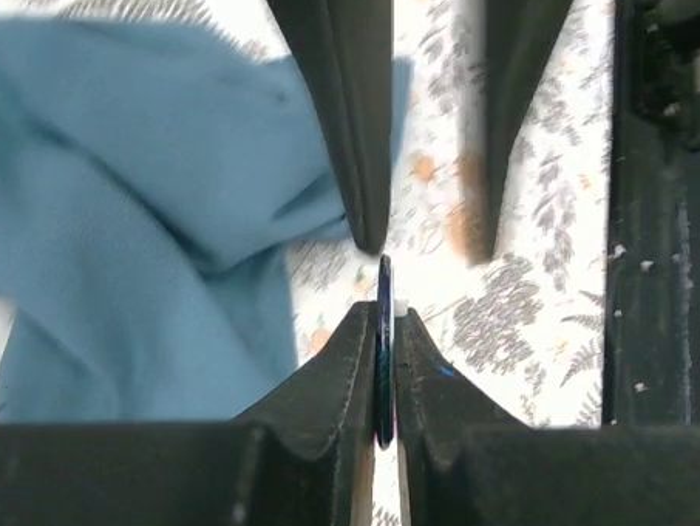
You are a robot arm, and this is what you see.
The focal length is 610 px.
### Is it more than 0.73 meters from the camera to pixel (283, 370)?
no

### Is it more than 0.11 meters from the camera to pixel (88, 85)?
yes

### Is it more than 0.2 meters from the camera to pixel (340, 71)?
no

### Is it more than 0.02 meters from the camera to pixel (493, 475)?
yes

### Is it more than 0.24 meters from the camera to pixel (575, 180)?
yes

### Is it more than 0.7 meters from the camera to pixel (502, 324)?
no

